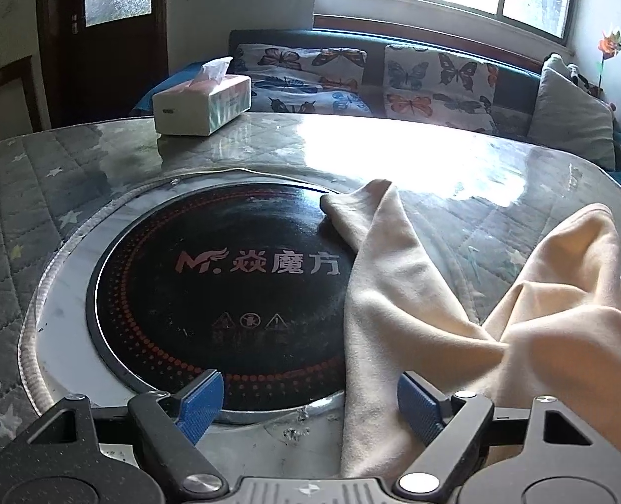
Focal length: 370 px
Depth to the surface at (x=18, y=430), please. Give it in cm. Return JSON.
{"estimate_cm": 13.2}

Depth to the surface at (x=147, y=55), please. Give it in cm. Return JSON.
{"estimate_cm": 181.9}

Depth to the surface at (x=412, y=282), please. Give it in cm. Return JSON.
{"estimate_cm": 21.8}

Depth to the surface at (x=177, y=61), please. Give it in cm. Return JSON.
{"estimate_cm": 173.9}

